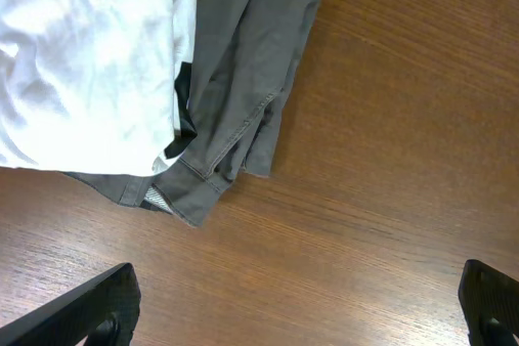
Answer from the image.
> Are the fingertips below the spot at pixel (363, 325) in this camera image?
no
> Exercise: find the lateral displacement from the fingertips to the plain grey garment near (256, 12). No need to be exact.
left 0.03 metres
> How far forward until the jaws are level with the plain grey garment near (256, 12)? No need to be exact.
0.20 metres
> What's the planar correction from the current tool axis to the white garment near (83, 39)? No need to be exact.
left 0.13 metres, up 0.05 metres
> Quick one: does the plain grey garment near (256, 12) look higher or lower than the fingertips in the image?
higher
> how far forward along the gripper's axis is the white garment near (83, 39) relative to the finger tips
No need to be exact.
0.14 metres
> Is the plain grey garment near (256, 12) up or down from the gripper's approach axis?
up
